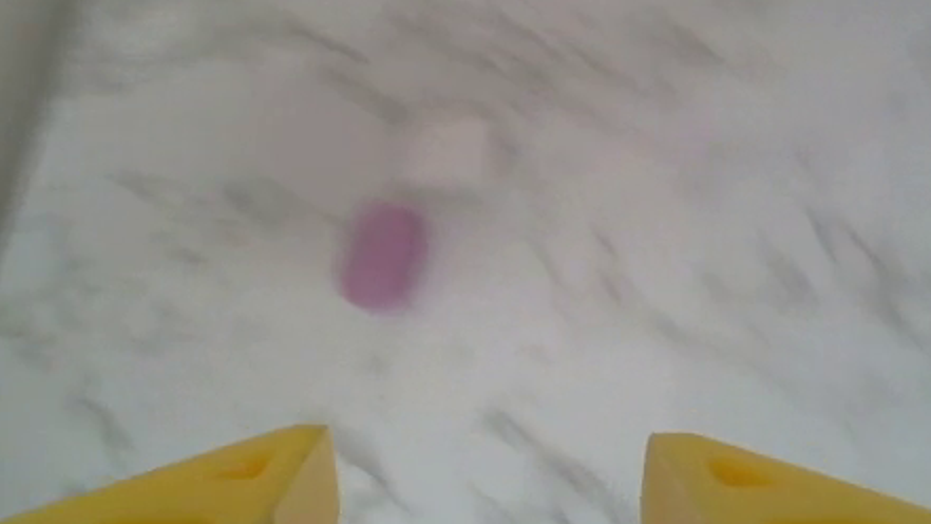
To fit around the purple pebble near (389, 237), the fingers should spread 0.043m.
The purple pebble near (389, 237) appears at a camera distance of 0.451m.
